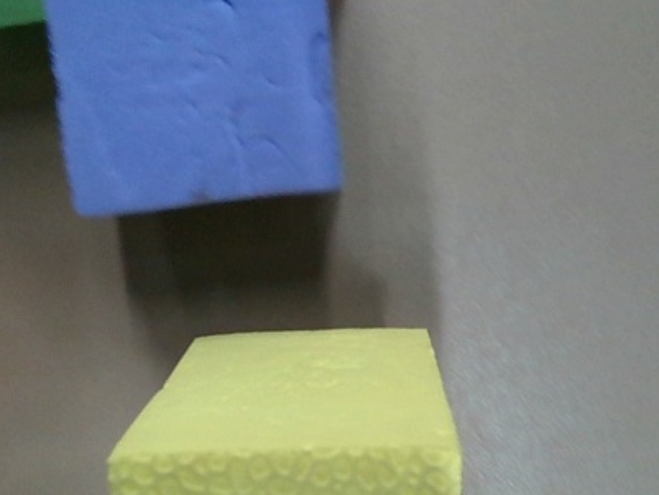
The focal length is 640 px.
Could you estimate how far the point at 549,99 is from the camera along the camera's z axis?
19.2 cm

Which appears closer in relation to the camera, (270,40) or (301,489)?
(301,489)

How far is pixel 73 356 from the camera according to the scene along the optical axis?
204mm

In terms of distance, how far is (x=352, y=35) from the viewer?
0.19 m

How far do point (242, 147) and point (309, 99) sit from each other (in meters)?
0.02

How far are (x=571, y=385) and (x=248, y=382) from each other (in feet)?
0.38

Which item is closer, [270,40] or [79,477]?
[270,40]

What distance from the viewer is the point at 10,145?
0.654 feet

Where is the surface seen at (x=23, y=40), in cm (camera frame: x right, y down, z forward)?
(-9.3, -6.4, 19.6)

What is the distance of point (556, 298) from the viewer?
0.20m

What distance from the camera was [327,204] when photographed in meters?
0.20

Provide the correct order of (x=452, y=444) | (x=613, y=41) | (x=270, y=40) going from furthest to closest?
(x=613, y=41) > (x=270, y=40) > (x=452, y=444)

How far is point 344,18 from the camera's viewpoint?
192mm

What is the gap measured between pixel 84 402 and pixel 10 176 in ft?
0.24

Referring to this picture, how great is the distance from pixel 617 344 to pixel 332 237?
0.316 ft

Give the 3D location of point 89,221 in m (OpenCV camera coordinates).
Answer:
(-0.074, -0.008, 0.200)

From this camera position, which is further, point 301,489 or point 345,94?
point 345,94

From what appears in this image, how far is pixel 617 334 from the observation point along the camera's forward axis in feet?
0.65

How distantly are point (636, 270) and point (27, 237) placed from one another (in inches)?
7.54

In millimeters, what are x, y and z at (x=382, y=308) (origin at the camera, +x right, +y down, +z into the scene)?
(17, 19, 200)

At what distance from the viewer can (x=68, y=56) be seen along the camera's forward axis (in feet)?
0.45

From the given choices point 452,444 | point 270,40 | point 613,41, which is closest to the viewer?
point 452,444

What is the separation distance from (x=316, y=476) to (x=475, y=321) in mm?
106
